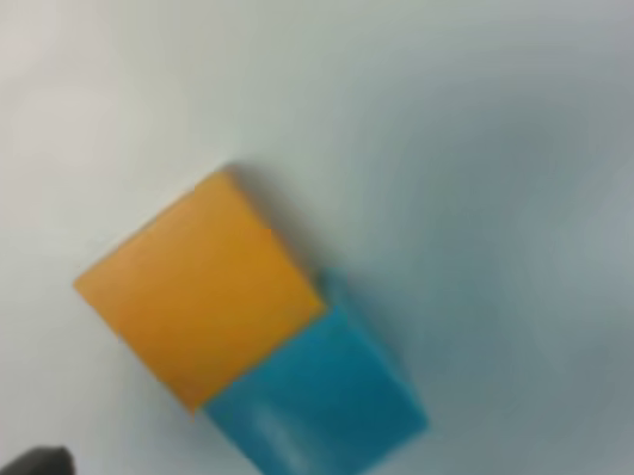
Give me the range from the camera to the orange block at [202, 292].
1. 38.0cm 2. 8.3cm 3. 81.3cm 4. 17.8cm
4
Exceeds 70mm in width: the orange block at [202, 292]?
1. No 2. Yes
1
